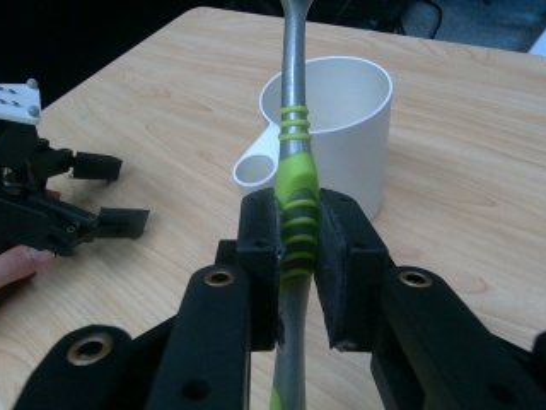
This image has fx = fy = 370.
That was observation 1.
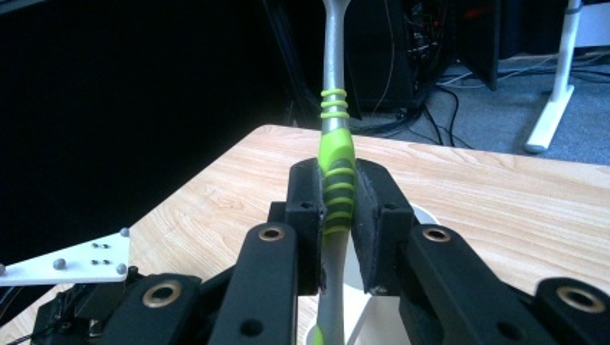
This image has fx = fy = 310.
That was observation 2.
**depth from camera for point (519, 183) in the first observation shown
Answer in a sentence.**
It's roughly 26.5 centimeters from the lens.

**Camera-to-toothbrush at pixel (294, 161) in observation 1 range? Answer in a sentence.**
The toothbrush at pixel (294, 161) in observation 1 sits about 10.0 centimeters away.

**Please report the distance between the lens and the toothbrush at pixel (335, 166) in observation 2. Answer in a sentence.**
I'd say 9.7 centimeters.

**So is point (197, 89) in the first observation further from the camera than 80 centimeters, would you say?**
No

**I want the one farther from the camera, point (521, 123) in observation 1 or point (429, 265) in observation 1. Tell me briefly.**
Point (521, 123) in observation 1, by depth.

